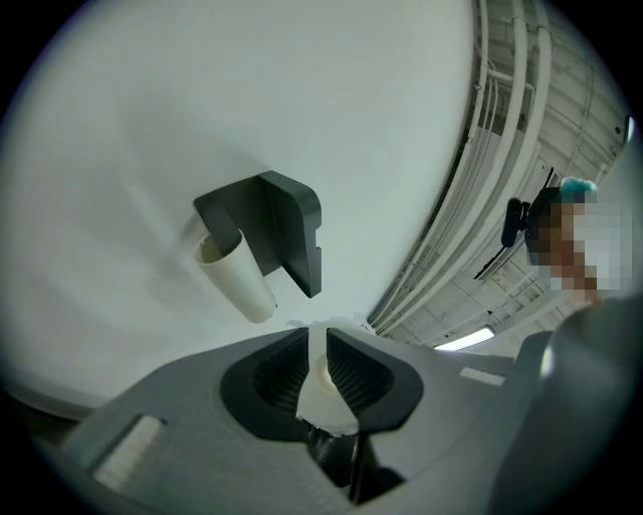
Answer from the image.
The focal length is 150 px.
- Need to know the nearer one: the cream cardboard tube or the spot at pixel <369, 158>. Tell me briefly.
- The cream cardboard tube is the nearer one.
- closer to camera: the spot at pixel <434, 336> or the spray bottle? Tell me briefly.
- I'd need a view that shows the spray bottle, and this one doesn't.
